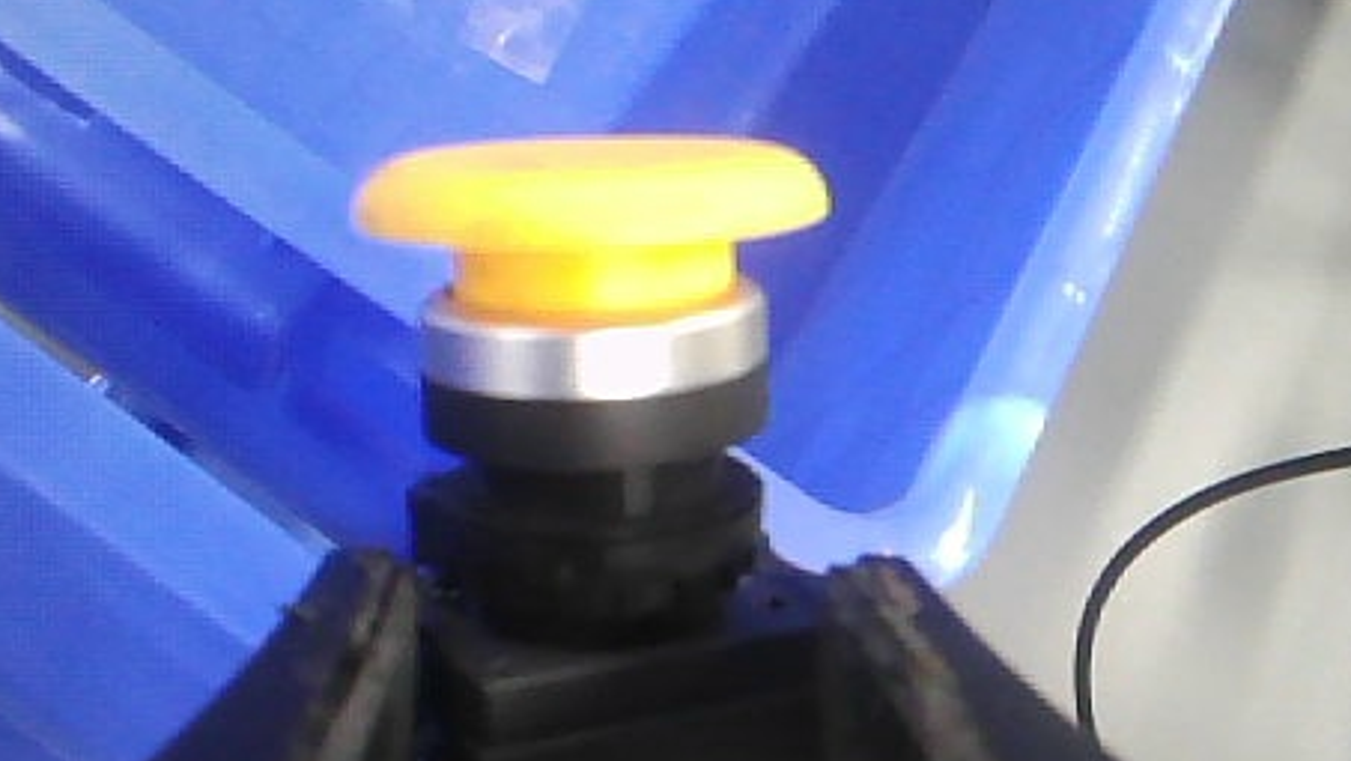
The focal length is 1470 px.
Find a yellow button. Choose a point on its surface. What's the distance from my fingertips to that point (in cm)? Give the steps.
Where the fingertips would meet: pixel (605, 746), depth ≈ 11.6 cm
Yellow button: pixel (612, 225), depth ≈ 10.6 cm
Forward = object depth - fingertip depth = 10.6 - 11.6 = -1.0 cm
Right of the fingertips ≈ 0.1 cm
Down from the fingertips ≈ -4.0 cm
Distance = √(forward² + right² + down²) = √((-1.0)² + 0.1² + (-4.0)²) = 4.1 cm
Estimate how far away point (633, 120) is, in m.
0.439
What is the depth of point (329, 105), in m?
0.407
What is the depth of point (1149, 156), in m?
0.286
